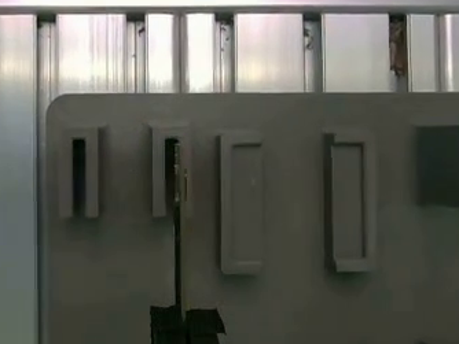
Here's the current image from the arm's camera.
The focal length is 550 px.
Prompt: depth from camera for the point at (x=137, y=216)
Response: Around 23.3 centimeters

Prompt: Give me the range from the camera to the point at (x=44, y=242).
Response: Around 23.3 centimeters

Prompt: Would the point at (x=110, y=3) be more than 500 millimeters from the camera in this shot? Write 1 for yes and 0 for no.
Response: 0

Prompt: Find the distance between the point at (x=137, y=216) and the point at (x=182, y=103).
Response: Around 5.2 centimeters

